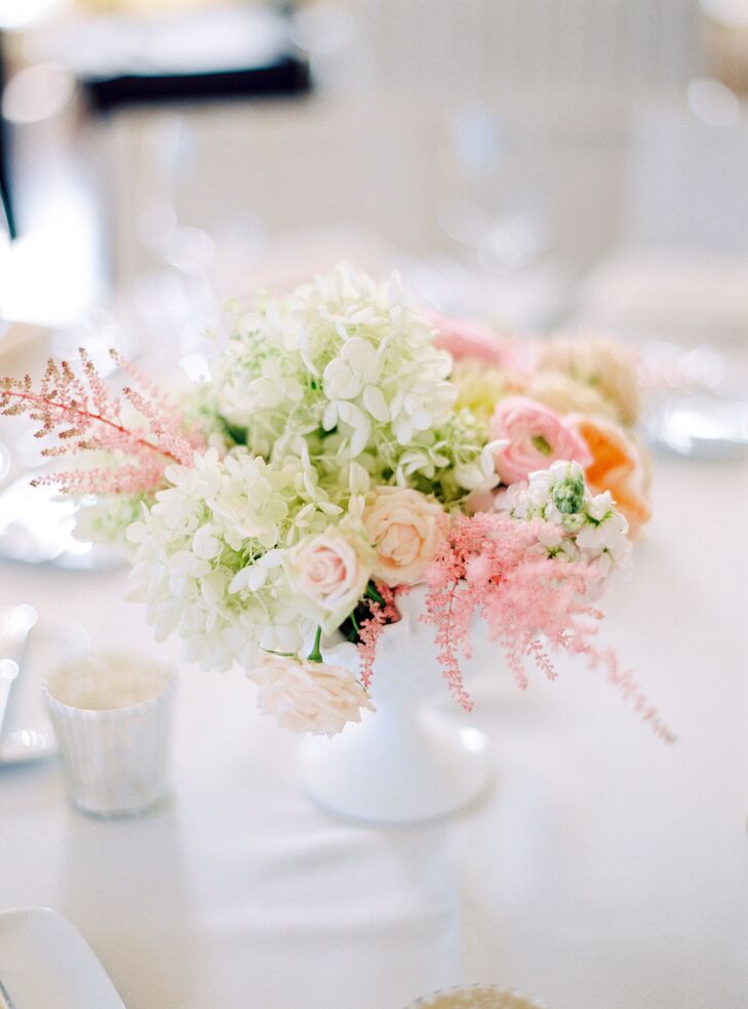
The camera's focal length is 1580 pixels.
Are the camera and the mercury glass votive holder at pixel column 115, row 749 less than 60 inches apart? yes
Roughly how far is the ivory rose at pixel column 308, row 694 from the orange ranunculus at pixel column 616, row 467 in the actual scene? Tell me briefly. Just about 8 inches.
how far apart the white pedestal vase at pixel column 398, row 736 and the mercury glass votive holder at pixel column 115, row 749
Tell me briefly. About 6 inches.
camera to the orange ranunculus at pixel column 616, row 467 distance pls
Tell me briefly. Somewhere near 32 inches.
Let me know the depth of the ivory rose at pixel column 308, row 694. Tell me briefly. Close to 28 inches.
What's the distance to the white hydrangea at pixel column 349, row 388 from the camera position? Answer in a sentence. It's roughly 29 inches from the lens.
